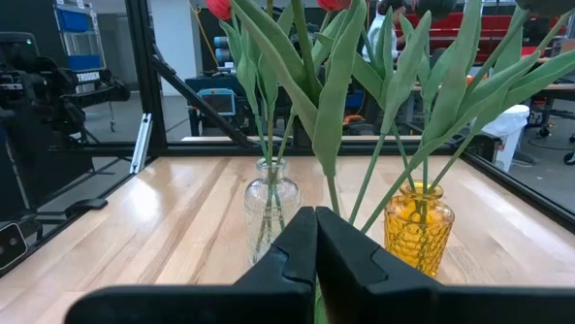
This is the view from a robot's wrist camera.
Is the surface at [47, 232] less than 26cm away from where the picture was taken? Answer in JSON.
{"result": false}

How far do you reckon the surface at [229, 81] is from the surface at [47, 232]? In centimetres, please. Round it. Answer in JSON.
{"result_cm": 231}

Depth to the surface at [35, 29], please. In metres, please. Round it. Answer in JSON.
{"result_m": 2.30}

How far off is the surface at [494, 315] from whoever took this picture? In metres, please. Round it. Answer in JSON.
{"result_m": 0.03}

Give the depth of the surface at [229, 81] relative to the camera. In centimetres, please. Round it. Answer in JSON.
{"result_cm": 261}

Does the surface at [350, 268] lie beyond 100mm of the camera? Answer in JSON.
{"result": false}

